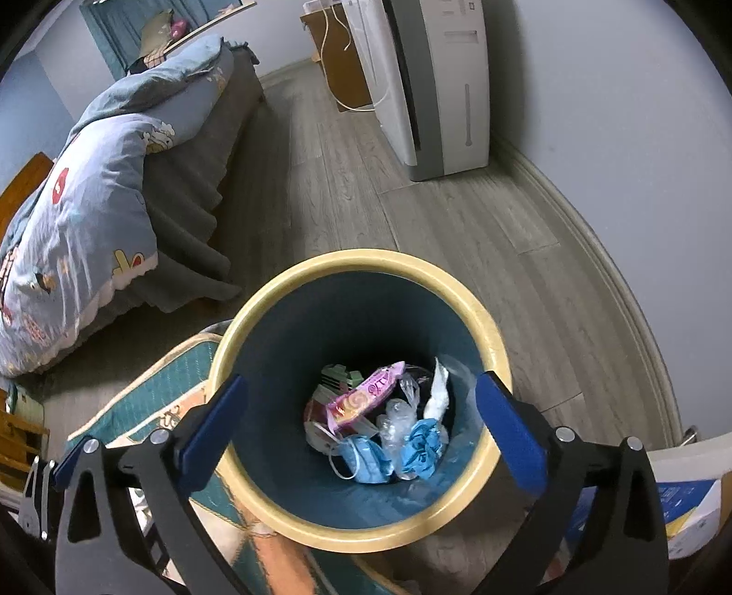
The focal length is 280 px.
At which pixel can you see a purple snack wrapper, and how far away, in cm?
[366, 394], 32.9 cm

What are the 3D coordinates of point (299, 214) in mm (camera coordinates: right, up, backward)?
(-179, 223, -728)

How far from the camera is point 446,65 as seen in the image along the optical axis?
1.388ft

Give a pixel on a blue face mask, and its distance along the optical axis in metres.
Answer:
[366,458], 0.310 metres

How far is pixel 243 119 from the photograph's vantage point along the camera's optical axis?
0.997 meters

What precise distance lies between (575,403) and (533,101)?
0.599 m

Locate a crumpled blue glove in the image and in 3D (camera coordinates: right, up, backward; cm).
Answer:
(423, 446), at (6.5, -16.8, -28.3)

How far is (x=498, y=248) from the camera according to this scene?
53.9 centimetres

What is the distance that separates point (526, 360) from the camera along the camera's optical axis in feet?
1.375

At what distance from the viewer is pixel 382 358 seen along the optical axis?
38.8 cm

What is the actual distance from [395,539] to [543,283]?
508mm

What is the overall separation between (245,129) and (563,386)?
150.2 centimetres

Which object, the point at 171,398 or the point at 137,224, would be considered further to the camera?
the point at 137,224

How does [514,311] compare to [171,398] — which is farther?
[514,311]

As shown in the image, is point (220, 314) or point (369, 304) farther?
point (220, 314)

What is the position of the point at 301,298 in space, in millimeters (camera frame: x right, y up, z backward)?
(-65, -1, -283)

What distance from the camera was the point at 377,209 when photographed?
2.196ft

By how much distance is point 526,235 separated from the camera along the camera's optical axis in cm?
53.9

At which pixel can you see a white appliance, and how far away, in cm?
[439,80], 45.4 cm

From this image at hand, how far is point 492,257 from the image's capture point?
0.533 metres

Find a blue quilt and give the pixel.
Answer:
(89, 191)

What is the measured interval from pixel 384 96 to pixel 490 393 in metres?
0.730
